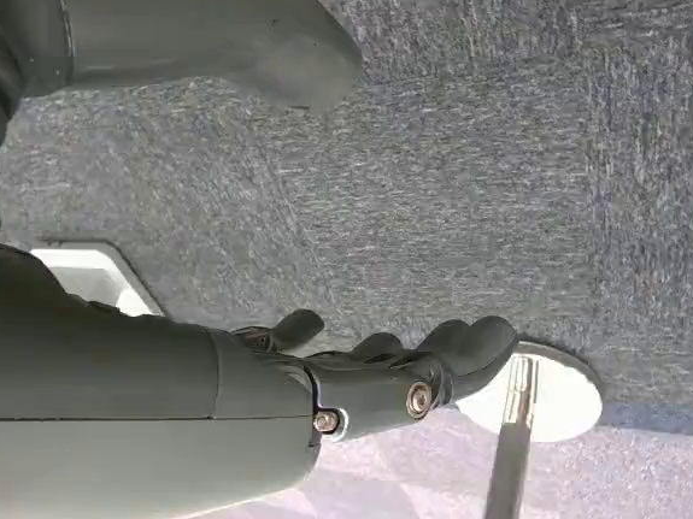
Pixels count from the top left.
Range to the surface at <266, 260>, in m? The depth is 1.059 meters.
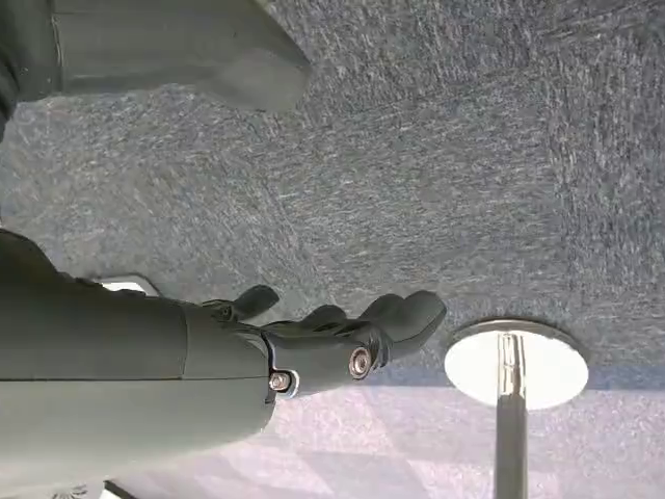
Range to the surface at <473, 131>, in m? The depth is 0.697 meters.
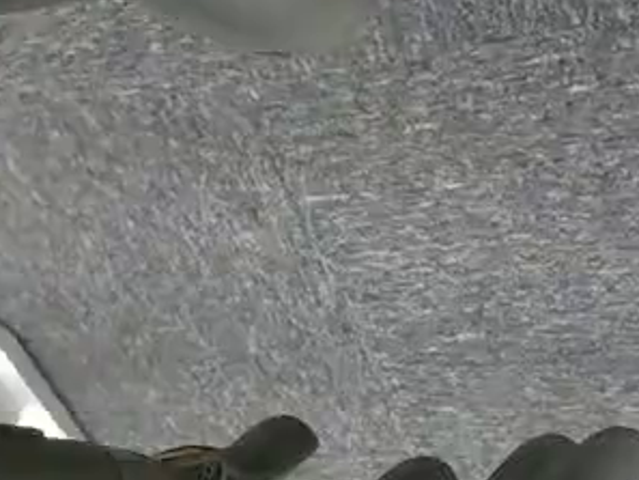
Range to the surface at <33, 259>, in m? The depth is 1.113 meters.
